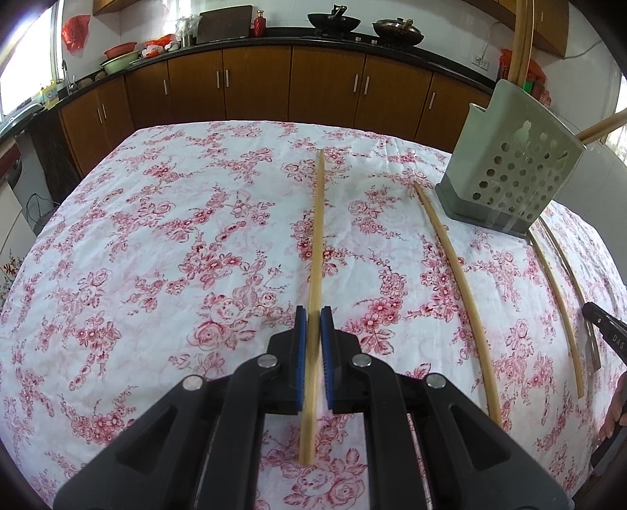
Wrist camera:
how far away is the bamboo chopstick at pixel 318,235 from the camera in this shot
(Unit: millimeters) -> ~168 millimeters
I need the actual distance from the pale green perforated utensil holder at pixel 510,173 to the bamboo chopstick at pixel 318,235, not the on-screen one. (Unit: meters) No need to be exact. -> ~0.18 meters
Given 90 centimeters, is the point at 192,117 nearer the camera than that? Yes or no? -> no
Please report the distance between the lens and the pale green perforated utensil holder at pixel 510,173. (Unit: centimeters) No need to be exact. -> ~15 centimeters
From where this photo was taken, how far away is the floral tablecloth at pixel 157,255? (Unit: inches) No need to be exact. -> ~6 inches
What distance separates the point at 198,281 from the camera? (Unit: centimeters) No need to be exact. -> ~14 centimeters
